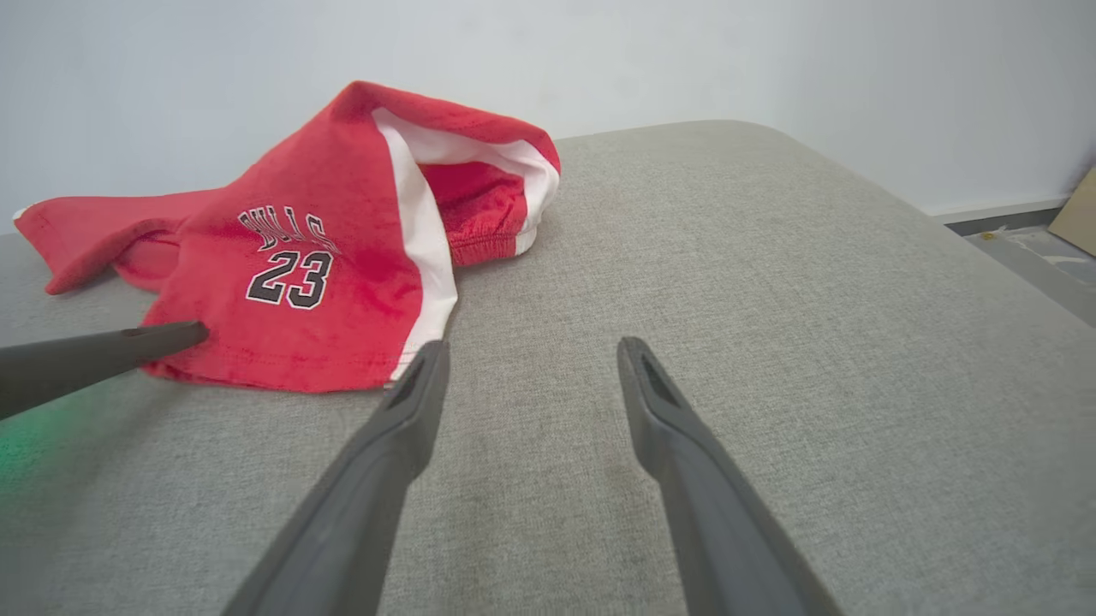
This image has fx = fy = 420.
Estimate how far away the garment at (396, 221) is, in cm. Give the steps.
Real span ≈ 22.4 cm
Endpoints: (145, 318), (557, 161)
Span in the image = √((557 - 145)² + (318 - 161)²) = 441 px
Distance from the camera = focal length · real span / span in the image = 420 · 22.4 / 441 = 21.3 cm
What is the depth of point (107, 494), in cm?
15.8
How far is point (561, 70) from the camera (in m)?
0.52
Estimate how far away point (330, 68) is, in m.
0.48
